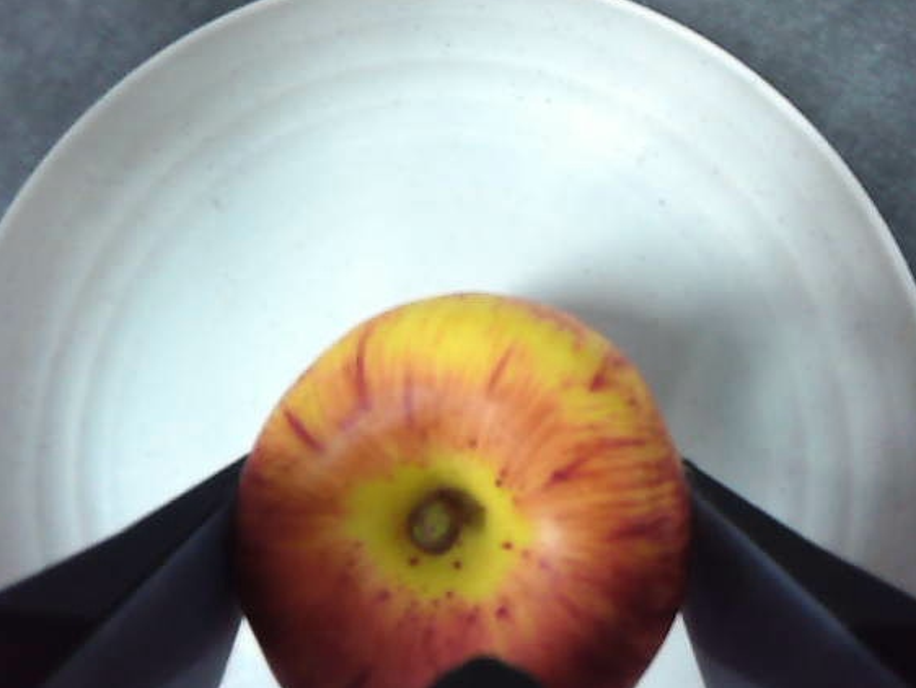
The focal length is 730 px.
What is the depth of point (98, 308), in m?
0.170
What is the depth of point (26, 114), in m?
0.191
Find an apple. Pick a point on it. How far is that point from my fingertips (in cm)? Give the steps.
Where the fingertips would meet: pixel (475, 470), depth ≈ 13.4 cm
Apple: pixel (465, 489), depth ≈ 9.6 cm
Forward = object depth - fingertip depth = 9.6 - 13.4 = -3.8 cm
Right of the fingertips ≈ -0.1 cm
Down from the fingertips ≈ -0.5 cm
Straight-line distance = √(forward² + right² + down²) = √((-3.8)² + (-0.1)² + (-0.5)²) = 3.8 cm
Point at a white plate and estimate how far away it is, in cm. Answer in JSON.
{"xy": [367, 142], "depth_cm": 16.8}
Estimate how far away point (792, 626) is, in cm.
9.0
